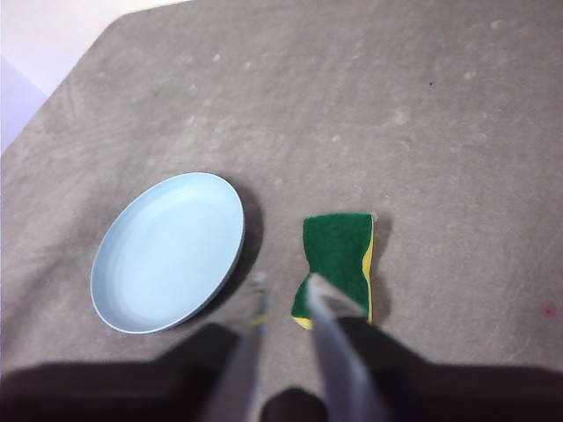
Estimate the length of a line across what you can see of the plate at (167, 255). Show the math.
Real span ~ 19.8 cm
Edge pixels: (102, 319), (233, 188)
Apparent span = sqrt((233 - 102)**2 + (319 - 188)**2) = 185 px
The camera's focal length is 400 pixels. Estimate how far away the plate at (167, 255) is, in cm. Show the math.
Distance from the camera = focal length * real span / apparent span = 400 * 19.8 / 185 = 42.8 cm
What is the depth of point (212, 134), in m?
0.567
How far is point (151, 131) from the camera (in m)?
0.632
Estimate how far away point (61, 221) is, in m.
0.596
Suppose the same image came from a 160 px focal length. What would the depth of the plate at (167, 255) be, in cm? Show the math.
Distance from the camera = focal length * real span / apparent span = 160 * 19.8 / 185 = 17.1 cm
